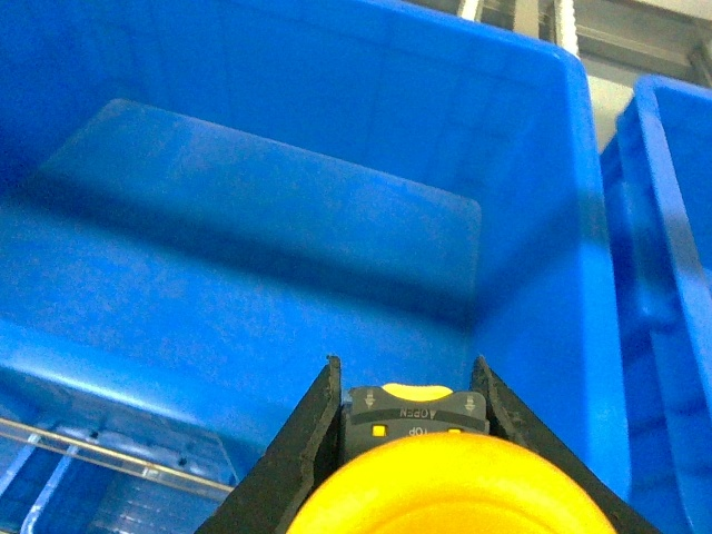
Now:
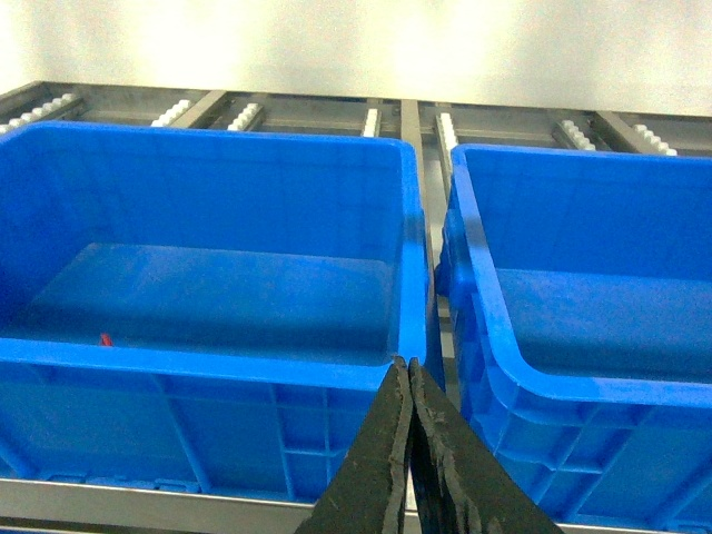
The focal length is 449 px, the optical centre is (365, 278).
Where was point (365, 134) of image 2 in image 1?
[466, 9]
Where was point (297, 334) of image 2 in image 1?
[362, 280]
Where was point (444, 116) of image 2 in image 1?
[565, 3]
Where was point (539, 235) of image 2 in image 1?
[689, 216]
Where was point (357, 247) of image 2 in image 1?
[451, 177]
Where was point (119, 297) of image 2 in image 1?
[148, 183]
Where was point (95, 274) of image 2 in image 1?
[119, 143]
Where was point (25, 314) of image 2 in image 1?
[30, 182]
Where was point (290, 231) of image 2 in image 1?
[372, 140]
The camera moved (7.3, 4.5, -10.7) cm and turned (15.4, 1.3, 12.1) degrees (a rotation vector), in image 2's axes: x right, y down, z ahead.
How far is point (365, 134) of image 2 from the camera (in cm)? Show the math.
In image 1: (466, 9)
Lens distortion: small
With the camera's turn undone = (466, 9) rotated by (-15.4, -1.3, -12.1) degrees = (405, 141)
Disparity in x = 405 − 365 = 40 px
Pixels from centre = 405 − 365 = 40 px
Depth = (focal length × move right − pixels from centre × move ahead) / disparity = (449 × 7.3 − 40 × (-10.7)) / 40 = (3277.7 − (-428)) / 40 = 3705.7 / 40 = 92.6 cm
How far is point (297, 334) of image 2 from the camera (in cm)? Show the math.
In image 1: (362, 280)
Lens distortion: small
With the camera's turn undone = (362, 280) rotated by (-15.4, -1.3, -12.1) degrees = (365, 405)
Disparity in y = 405 − 334 = 71 px
Pixels from centre = 405 − 278 = 127 px
Depth = (focal length × move down − pixels from centre × move ahead) / disparity = (449 × 4.5 − 127 × (-10.7)) / 71 = (2020.5 − (-1358.9)) / 71 = 3379.4 / 71 = 47.6 cm
